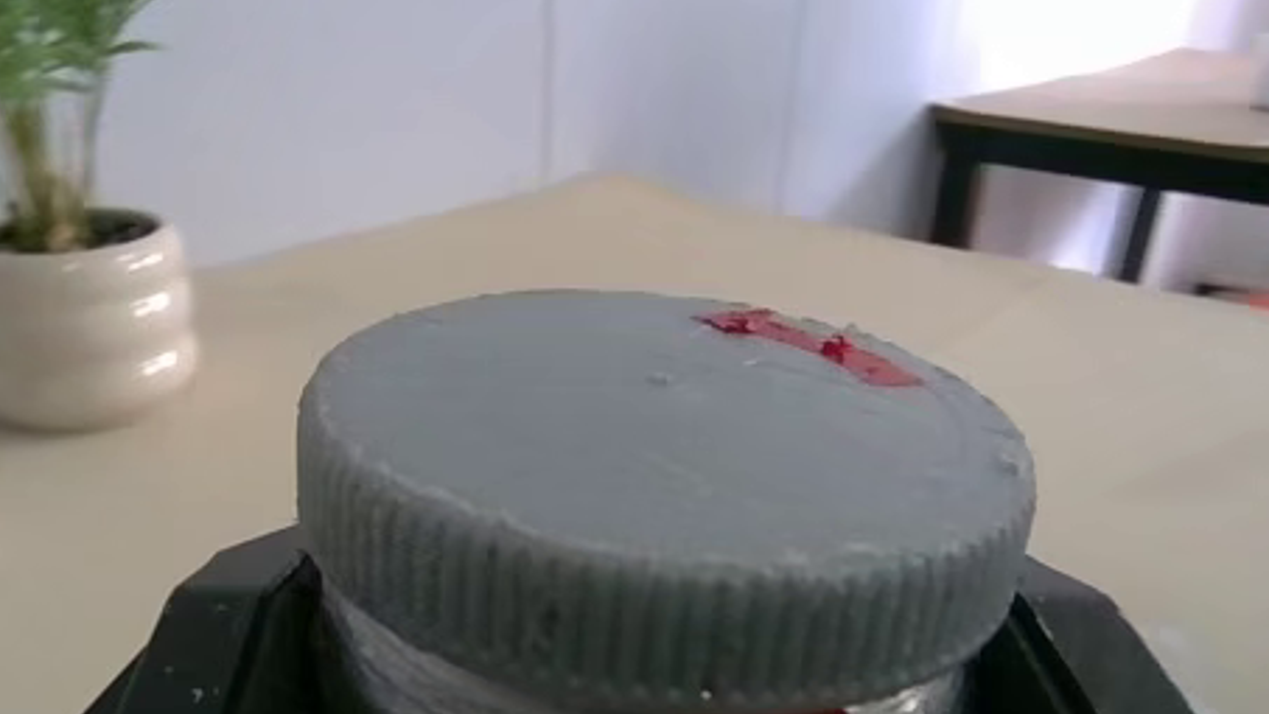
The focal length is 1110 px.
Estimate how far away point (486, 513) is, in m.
0.06
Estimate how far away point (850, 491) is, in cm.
6.7
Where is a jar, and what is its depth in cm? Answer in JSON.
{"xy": [673, 561], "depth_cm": 5.9}
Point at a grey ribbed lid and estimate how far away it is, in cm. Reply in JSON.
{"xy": [592, 497], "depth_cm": 6.4}
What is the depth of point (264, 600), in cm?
7.8
